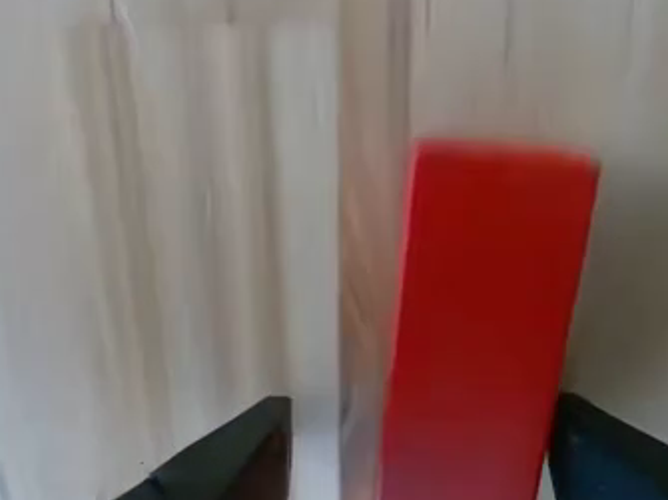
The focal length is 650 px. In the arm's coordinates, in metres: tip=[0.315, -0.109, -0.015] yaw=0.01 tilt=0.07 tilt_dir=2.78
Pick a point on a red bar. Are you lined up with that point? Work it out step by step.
Red bar: at (477, 371)
Where the gripper would land: (431, 431)
Error right in the picture ≈ 0.006 m
Error up in the picture ≈ 0.018 m
Picture right, in the arm's axes = (cos(yaw), sin(yaw)) = (cos(0.01), sin(0.01)) = (1.000, 0.010)
Picture up, in the arm's axes = (-sin(yaw), cos(yaw)) = (-0.010, 1.000)
Move = error right × picture right + error up × picture up = 0.006 × (1.000, 0.010) + 0.018 × (-0.010, 1.000) = (0.006, 0.018) m
New position = tip + move = (0.315, -0.109) + (0.006, 0.018) = (0.321, -0.091) m
Length of the move = √(0.006² + 0.018²) = 0.019 m
Lined up (within 0.02 m)? 0.019 < 0.02, so yes
